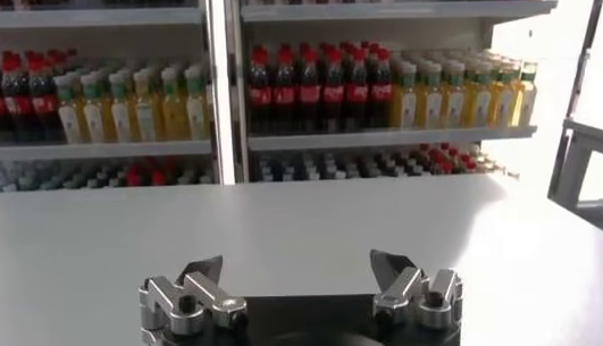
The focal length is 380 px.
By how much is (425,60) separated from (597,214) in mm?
1652

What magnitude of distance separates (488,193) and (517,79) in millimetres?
754

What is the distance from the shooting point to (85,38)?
1296 millimetres

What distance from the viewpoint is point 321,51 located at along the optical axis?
1.22m

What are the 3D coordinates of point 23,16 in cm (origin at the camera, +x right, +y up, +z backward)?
(-72.8, 40.9, -96.3)

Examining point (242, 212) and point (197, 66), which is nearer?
point (242, 212)

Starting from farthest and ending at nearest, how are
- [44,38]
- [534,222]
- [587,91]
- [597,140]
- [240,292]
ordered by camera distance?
[44,38] > [587,91] > [597,140] > [534,222] > [240,292]

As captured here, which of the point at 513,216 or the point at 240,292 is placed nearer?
the point at 240,292

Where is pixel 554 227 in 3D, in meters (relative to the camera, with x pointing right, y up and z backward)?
(0.309, -0.067, -0.465)

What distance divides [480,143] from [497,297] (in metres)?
1.30

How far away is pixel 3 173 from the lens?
1.26 metres

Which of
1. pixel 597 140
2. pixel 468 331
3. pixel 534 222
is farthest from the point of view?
pixel 597 140

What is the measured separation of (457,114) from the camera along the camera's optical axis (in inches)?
45.11

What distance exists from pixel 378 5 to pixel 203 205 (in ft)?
2.60

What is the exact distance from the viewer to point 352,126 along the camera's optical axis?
3.743 feet

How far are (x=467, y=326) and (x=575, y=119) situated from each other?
0.95 m

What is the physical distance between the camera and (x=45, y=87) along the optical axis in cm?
102.9

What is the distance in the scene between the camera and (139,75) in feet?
3.44

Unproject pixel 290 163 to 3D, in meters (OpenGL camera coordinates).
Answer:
(-0.042, 0.032, -1.338)

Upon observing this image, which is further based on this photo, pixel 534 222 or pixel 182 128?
pixel 182 128

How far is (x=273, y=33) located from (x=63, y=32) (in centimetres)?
73.0

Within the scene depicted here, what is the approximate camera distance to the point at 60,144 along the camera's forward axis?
105.9 centimetres

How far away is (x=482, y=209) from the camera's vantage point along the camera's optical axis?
511 millimetres
